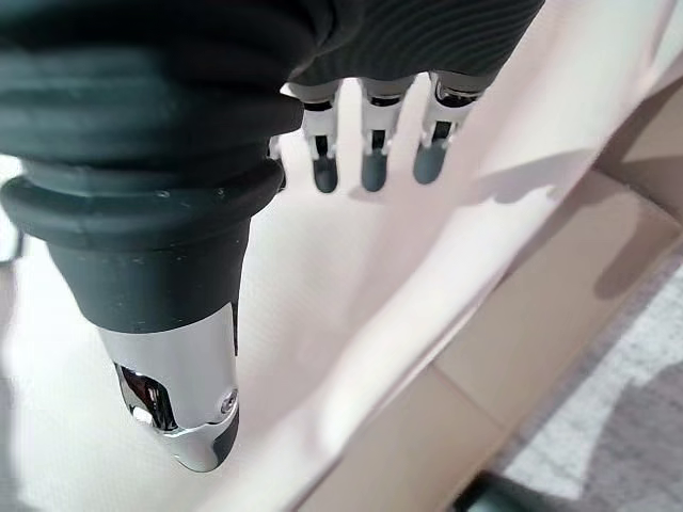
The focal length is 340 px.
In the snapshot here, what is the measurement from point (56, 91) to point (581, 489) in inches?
22.51

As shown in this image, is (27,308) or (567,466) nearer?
(27,308)

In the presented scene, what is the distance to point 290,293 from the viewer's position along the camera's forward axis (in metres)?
0.198

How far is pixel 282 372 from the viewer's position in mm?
213

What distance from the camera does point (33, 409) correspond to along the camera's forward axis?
0.179m

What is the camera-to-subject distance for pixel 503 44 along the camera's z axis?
0.103 m

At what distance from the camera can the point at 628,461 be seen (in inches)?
15.83

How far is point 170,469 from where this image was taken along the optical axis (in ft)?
0.641

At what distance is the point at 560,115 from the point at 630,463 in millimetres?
428

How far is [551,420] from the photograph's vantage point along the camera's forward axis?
44.5cm

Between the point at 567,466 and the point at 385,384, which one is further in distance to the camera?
the point at 567,466

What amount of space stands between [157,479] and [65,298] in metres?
0.116

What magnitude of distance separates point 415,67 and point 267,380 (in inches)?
7.02

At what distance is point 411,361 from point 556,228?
17.3cm

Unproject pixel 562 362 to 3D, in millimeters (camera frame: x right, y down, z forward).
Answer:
(193, 74, 277)

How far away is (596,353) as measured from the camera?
18.17 inches

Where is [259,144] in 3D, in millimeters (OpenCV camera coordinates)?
(-11, -22, 58)

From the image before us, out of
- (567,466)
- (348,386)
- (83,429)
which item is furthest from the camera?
(567,466)

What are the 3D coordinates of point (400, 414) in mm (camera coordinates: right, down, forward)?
(60, 116, 274)

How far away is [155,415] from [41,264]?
0.645 feet

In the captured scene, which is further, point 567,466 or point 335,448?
point 567,466

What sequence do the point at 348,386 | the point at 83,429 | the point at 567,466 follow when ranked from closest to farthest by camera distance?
1. the point at 83,429
2. the point at 348,386
3. the point at 567,466

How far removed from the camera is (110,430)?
18.1 centimetres
